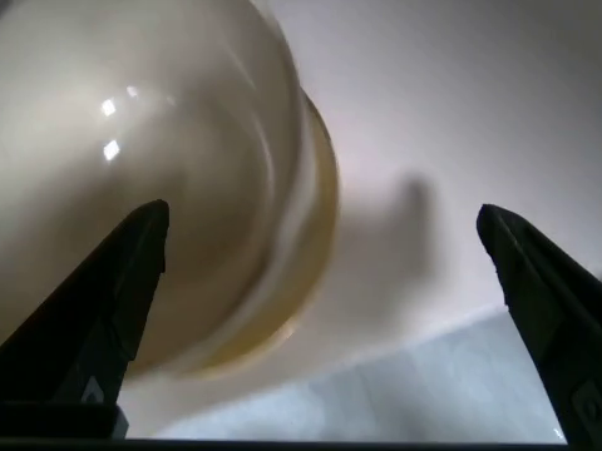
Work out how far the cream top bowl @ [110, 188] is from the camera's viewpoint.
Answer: Around 7.3 in.
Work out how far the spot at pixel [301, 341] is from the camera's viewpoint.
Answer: Around 7.8 in.
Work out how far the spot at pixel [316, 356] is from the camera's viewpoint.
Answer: Around 7.7 in.
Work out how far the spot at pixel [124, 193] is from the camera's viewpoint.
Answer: Around 7.3 in.
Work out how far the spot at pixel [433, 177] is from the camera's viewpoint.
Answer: Around 7.4 in.
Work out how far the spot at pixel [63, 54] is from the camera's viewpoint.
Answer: Around 6.0 in.
